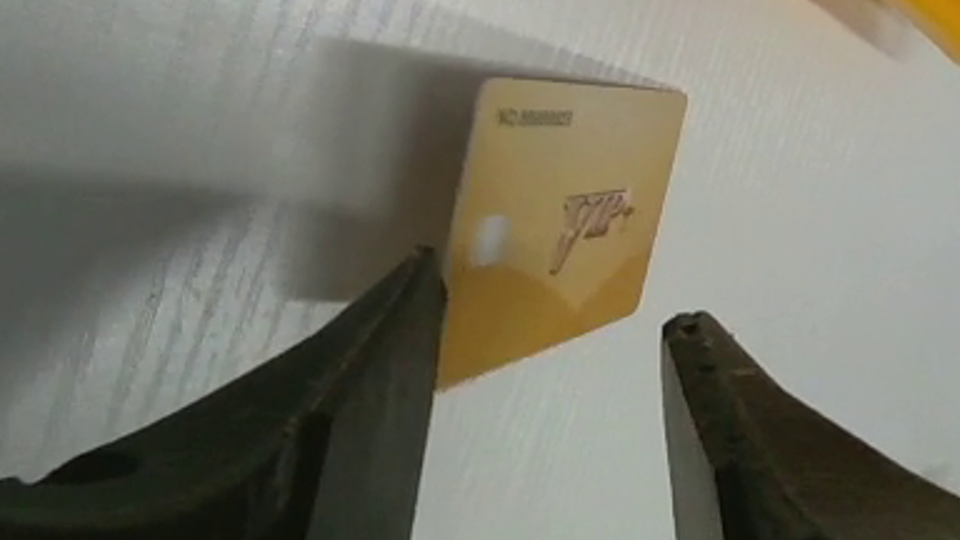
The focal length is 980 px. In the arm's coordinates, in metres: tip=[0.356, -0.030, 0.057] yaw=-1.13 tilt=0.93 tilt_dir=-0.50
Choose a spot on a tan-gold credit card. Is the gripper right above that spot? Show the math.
Tan-gold credit card: pixel (568, 166)
Going straight down, the gripper lands at: (430, 273)
Gap right in the image ≈ 0.034 m
Gap up in the image ≈ 0.011 m
Image right, in the arm's axes = (cos(yaw), sin(yaw)) = (cos(-1.13), sin(-1.13)) = (0.427, -0.904)
Image up, in the arm's axes = (-sin(yaw), cos(yaw)) = (0.904, 0.427)
Move = gap right × image right + gap up × image up = 0.034 × (0.427, -0.904) + 0.011 × (0.904, 0.427) = (0.024, -0.026) m
New position = tip + move = (0.356, -0.030) + (0.024, -0.026) = (0.380, -0.056) m
Length of the move = √(0.024² + (-0.026)²) = 0.035 m
Lined up (within 0.02 m)? 0.035 ≥ 0.02, so no
